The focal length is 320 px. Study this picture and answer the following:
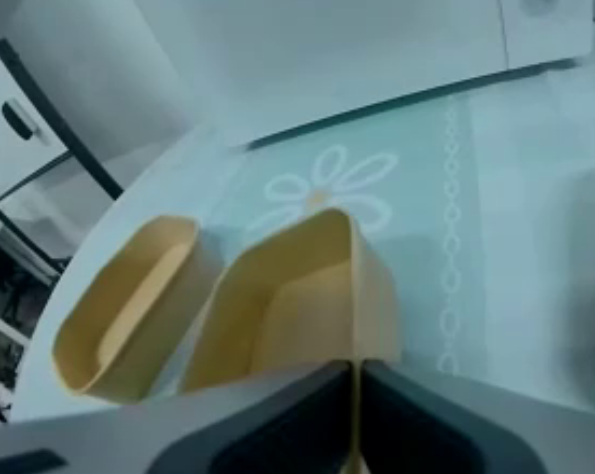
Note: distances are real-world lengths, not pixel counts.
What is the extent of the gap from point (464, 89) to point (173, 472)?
378 millimetres

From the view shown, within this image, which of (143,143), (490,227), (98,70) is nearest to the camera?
(490,227)

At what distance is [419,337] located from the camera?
16.9 centimetres

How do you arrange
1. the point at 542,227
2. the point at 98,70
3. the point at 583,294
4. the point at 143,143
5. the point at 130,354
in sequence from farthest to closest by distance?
the point at 143,143 > the point at 98,70 > the point at 130,354 > the point at 542,227 > the point at 583,294

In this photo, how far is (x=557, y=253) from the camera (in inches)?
5.94

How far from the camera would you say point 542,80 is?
24.9cm

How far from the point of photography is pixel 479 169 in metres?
0.221

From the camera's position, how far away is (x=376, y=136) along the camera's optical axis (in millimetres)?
317

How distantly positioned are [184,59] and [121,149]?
105.5 centimetres

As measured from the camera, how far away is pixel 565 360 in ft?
0.390

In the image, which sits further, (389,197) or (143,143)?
(143,143)

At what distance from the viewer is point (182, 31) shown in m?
0.318

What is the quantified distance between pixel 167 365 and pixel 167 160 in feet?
1.438

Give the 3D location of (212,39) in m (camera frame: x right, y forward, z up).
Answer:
(-0.099, 0.319, 0.209)

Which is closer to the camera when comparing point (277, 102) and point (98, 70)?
point (277, 102)

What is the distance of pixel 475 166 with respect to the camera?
8.87 inches

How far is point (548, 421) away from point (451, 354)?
0.321 feet

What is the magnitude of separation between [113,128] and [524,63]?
4.271ft

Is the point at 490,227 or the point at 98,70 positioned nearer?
the point at 490,227

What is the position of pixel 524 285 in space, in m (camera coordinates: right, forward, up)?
(0.124, 0.152, -0.030)

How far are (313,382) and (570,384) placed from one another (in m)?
0.122

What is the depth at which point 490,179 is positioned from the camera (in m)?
0.210

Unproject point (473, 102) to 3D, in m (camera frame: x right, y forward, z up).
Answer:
(0.174, 0.279, 0.137)
